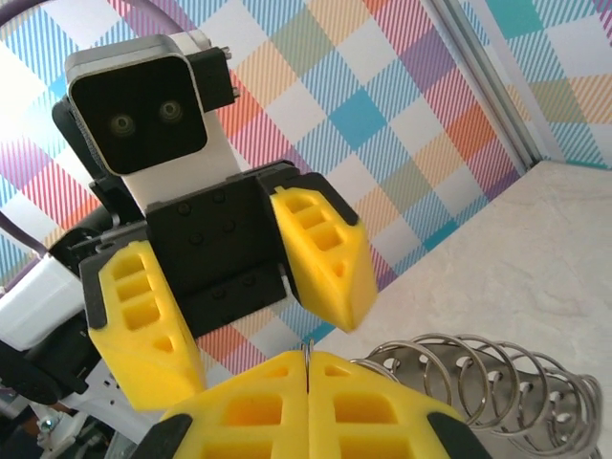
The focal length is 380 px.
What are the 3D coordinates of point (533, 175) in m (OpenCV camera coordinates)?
(0.458, -0.109, 0.736)

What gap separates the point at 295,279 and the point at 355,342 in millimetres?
582

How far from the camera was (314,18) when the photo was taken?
0.671 metres

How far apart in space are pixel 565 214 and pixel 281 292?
606 millimetres

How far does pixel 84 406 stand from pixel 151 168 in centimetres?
40.3

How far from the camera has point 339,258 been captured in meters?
0.129

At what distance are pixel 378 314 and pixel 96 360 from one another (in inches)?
19.29

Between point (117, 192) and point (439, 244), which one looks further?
point (439, 244)

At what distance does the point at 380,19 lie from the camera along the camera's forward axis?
688 mm

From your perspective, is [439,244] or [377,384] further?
[439,244]

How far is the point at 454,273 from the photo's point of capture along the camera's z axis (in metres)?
0.676

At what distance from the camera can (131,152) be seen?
150 mm

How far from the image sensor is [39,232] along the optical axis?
0.704 metres

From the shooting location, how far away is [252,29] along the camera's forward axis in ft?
2.170

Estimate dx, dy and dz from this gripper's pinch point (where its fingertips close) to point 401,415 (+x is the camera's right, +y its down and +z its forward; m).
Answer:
(0.015, -0.004, -0.030)

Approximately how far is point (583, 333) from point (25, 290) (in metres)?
0.603

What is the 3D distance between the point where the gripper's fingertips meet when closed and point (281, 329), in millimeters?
777

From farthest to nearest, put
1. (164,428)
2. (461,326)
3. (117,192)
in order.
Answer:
(461,326)
(117,192)
(164,428)

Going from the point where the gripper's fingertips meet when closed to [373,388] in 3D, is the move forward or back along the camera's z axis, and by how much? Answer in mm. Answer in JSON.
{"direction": "back", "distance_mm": 22}

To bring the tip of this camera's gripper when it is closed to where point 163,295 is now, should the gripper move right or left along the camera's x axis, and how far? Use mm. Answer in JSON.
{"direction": "left", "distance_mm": 47}

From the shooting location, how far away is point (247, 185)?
0.171 metres

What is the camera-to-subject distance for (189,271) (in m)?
0.175

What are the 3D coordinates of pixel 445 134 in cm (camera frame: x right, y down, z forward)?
(29.6, -19.9, 77.2)

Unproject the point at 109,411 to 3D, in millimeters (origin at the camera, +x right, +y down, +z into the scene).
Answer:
(-227, 214, 440)

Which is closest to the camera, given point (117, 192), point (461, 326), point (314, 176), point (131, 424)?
point (314, 176)

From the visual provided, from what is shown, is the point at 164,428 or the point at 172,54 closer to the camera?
the point at 164,428

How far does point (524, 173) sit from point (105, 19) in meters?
0.868
